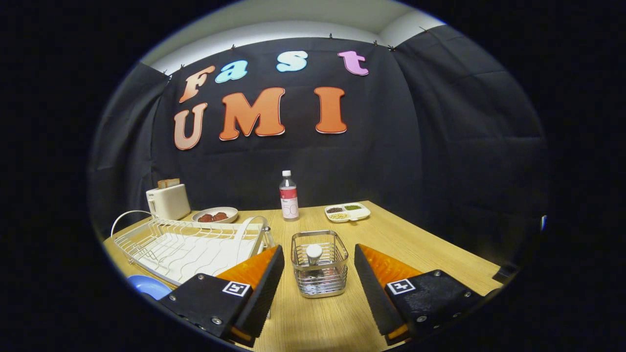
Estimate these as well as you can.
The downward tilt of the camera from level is 6 deg.
